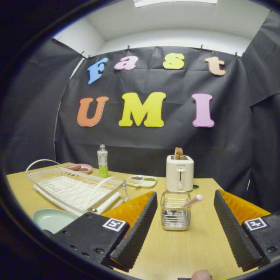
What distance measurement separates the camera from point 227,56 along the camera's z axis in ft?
2.495

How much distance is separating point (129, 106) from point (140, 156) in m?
0.435

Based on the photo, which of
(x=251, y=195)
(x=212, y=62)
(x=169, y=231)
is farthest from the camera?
(x=212, y=62)

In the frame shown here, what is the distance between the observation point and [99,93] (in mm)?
1016

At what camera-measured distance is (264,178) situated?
467 millimetres

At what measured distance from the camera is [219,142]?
0.771 metres

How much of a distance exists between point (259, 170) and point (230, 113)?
556mm

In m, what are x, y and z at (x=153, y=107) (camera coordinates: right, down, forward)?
(0.090, -0.277, 0.900)

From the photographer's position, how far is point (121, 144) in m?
0.927

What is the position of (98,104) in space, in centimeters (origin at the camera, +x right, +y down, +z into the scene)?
(-37.9, -33.3, 100.4)

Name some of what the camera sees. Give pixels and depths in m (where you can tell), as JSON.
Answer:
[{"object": "white toaster", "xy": [179, 172], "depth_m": 0.475}, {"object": "bottle", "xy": [102, 161], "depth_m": 0.682}, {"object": "white wire dish rack", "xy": [76, 190]}, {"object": "basket", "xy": [176, 215], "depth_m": 0.235}, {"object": "spoon", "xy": [192, 200]}, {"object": "wooden desk", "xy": [175, 252]}]

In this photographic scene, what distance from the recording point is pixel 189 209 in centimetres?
22.8

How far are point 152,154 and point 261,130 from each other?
2.691 ft

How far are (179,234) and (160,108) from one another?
86.6 centimetres

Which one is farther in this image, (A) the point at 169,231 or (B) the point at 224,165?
(B) the point at 224,165

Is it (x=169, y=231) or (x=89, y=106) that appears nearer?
(x=169, y=231)

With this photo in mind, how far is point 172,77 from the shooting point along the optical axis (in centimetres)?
88.5

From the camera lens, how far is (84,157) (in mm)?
1000
